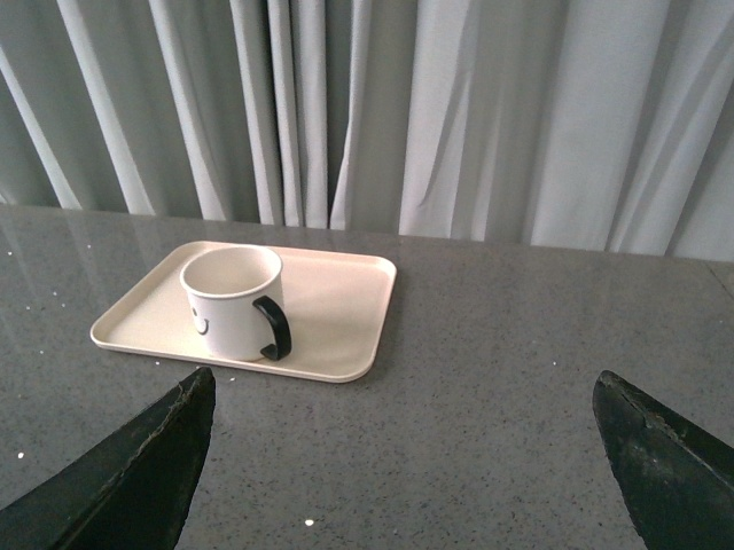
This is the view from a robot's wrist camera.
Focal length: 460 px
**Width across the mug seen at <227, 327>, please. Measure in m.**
A gripper closing on the mug seen at <227, 327> needs an opening of about 0.082 m.

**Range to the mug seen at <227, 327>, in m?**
The estimated depth of the mug seen at <227, 327> from the camera is 0.420 m.

